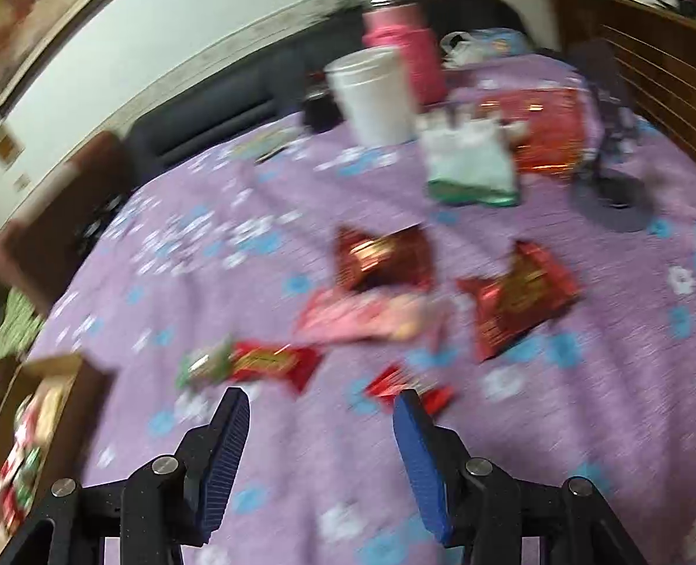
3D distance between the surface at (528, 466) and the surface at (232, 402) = 5.3 inches.
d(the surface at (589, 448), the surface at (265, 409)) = 7.4 inches.
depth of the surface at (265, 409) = 8.3 inches.
